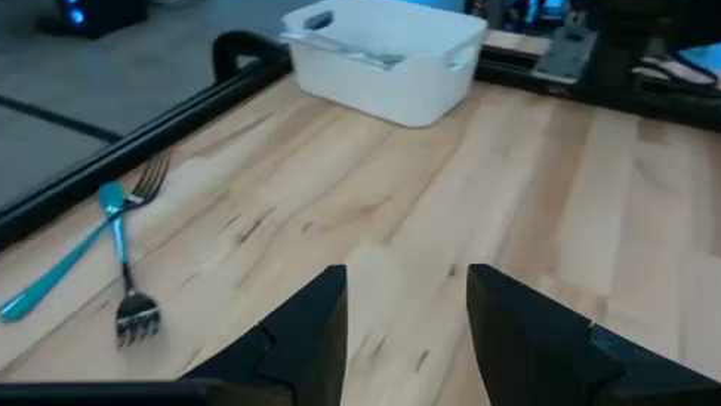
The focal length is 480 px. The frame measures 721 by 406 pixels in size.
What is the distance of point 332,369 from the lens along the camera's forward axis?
8.3 centimetres

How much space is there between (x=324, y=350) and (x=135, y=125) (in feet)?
7.99

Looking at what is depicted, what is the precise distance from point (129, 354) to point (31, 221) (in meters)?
0.16

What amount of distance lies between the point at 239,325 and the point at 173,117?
26.7 centimetres

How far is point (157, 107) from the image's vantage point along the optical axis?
2394 mm

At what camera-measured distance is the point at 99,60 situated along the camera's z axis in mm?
2873

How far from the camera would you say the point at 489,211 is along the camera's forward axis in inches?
15.67

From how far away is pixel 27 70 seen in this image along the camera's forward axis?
2.76 metres

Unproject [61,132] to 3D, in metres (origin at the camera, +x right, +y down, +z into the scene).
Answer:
(-1.371, -0.323, 2.191)

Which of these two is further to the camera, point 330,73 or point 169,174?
point 330,73

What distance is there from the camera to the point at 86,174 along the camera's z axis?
1.335 feet

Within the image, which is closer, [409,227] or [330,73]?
[409,227]

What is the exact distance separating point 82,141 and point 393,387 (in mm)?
2274

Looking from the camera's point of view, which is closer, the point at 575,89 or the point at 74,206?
the point at 74,206

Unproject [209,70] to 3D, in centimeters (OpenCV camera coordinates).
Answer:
(-86.4, -75.9, 274.4)

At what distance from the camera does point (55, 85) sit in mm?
2605

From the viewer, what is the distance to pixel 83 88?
257.3cm

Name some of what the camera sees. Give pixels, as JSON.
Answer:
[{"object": "white bin", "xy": [382, 52]}]
